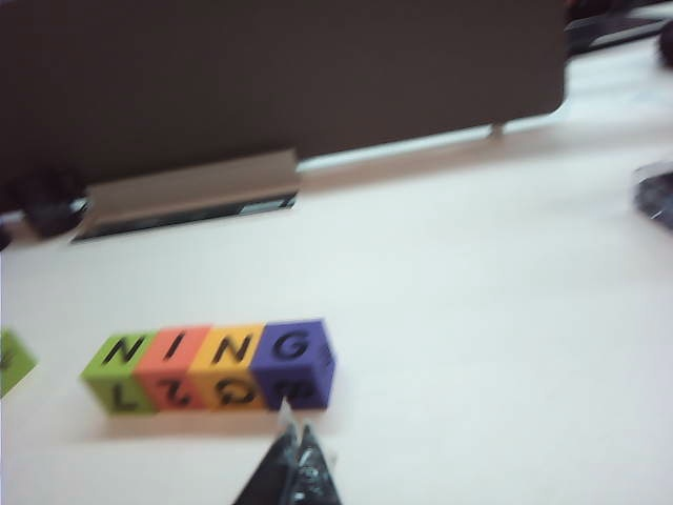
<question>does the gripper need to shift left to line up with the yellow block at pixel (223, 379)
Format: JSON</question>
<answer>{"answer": true}</answer>
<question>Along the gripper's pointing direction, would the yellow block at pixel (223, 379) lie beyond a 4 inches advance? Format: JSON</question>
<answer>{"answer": true}</answer>
